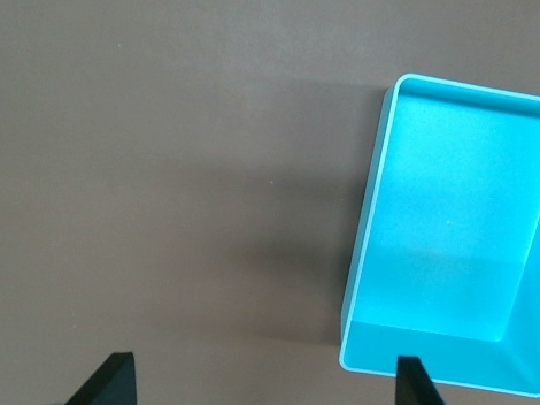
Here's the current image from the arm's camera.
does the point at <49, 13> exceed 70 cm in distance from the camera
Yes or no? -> No
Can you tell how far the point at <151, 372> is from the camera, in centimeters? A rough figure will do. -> I'd estimate 62 cm.
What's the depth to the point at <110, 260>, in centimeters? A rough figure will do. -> About 58 cm from the camera.
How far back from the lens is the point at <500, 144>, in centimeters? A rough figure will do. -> I'd say 51 cm.
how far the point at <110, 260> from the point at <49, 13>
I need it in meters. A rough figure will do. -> Just about 0.30 m.
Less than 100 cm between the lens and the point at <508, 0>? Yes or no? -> Yes
